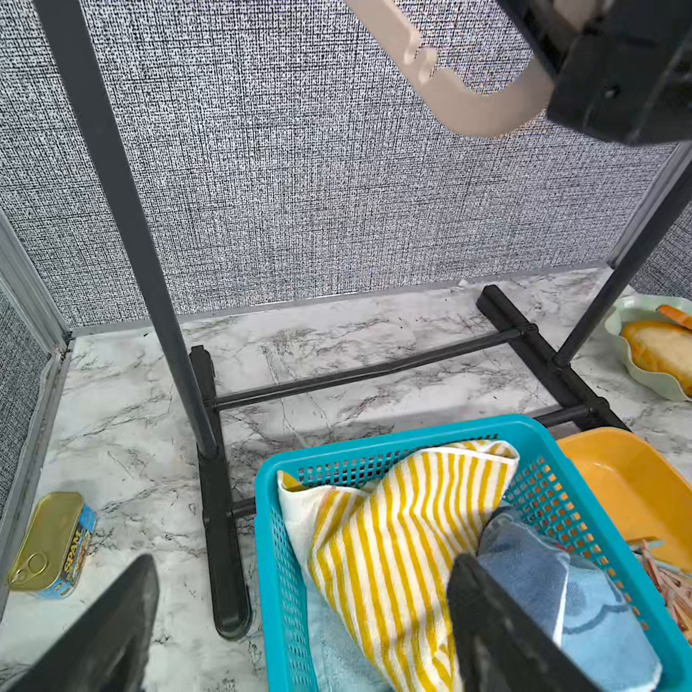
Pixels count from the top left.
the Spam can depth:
412 mm.
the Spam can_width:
67 mm.
